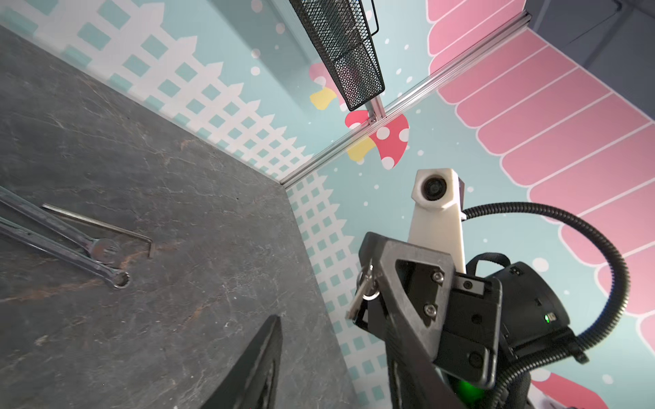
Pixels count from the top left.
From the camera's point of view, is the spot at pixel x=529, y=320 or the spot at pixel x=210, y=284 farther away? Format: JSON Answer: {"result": "spot at pixel x=210, y=284"}
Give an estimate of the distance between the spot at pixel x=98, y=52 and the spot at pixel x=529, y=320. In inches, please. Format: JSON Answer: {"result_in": 26.6}
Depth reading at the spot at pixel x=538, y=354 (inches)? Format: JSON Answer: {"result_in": 7.2}
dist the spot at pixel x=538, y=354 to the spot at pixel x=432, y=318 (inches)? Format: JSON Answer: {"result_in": 4.7}
